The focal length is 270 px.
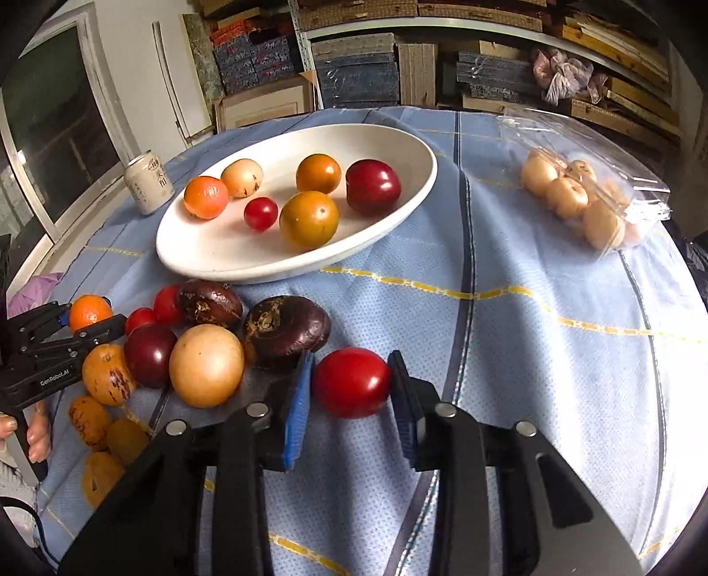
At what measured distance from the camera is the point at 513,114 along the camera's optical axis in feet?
0.653

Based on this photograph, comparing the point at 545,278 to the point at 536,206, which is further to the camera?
the point at 536,206

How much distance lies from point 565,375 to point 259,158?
14.10 inches

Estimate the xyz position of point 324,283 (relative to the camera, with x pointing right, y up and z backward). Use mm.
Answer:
(-16, 5, -169)

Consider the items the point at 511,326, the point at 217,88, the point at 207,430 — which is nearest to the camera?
the point at 207,430

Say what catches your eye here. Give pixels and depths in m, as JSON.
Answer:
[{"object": "dark wrinkled fruit", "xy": [285, 327], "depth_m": 0.130}, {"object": "drink can", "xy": [148, 182], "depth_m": 0.287}, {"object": "pale round fruit", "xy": [206, 365], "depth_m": 0.115}, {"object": "red tomato", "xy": [351, 382], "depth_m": 0.102}, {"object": "white plate", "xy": [211, 262], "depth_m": 0.188}]

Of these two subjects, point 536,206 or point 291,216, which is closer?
point 291,216

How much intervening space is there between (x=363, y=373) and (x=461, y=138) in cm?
35.5

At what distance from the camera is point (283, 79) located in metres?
0.999

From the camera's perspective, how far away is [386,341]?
0.457 feet

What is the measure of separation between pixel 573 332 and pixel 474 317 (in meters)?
0.067

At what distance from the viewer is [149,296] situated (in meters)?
0.194

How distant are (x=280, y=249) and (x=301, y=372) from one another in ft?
0.358

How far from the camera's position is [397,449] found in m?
0.103

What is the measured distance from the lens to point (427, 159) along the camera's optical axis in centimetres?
19.6

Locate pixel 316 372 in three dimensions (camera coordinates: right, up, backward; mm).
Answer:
(-15, -34, -111)

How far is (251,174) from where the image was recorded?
0.788ft

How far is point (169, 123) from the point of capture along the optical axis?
1004 mm
